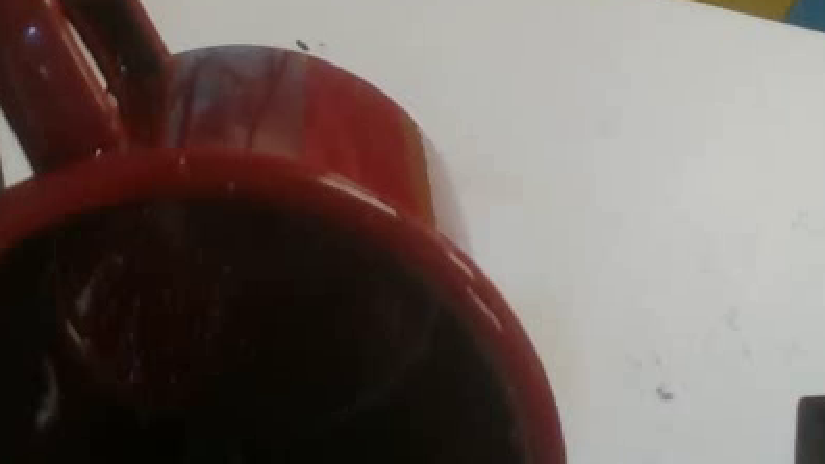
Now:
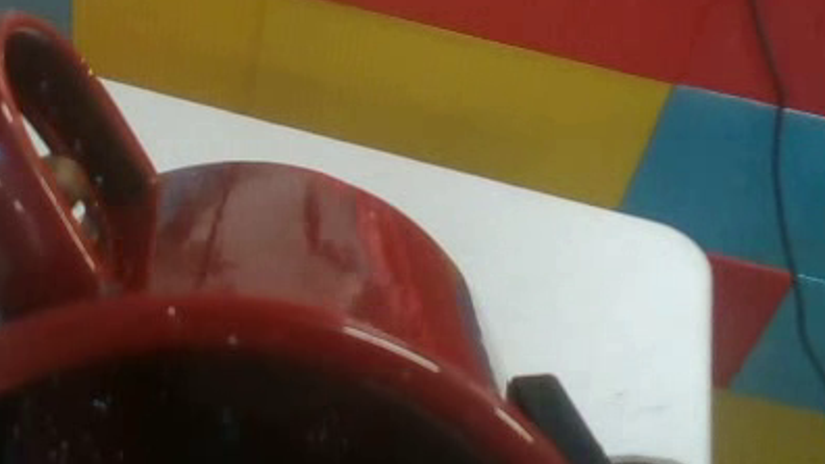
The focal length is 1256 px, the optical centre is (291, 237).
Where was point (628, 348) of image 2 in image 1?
[807, 166]
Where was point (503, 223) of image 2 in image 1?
[671, 37]
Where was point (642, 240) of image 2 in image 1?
[823, 54]
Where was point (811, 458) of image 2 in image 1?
out of view
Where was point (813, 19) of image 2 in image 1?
out of view
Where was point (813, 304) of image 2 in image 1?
out of view
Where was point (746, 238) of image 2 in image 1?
out of view
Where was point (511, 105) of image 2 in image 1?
out of view
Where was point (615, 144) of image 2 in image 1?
out of view
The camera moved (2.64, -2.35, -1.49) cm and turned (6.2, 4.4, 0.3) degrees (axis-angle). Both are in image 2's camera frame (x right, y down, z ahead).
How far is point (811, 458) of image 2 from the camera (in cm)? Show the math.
In image 1: out of view, so can't triangulate
Depth by eye ≈ 119.6 cm
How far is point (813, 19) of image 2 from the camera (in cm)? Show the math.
In image 1: out of view, so can't triangulate
Depth by eye ≈ 86.2 cm
